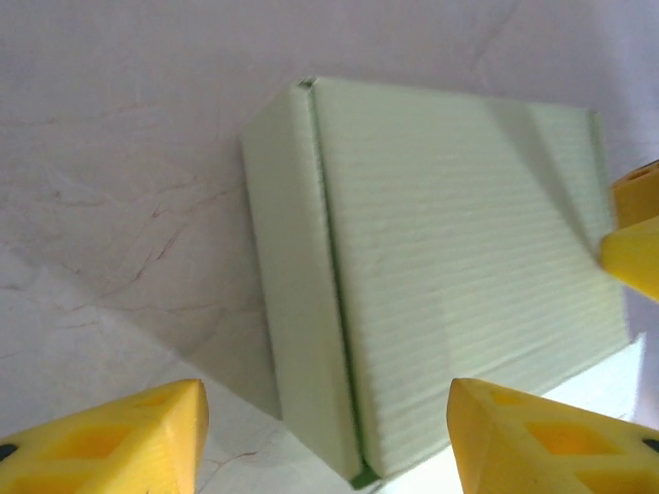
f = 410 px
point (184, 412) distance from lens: 79 mm
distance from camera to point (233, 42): 136 mm
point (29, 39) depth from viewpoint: 106 mm
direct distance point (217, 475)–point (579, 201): 166 mm
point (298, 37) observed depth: 150 mm
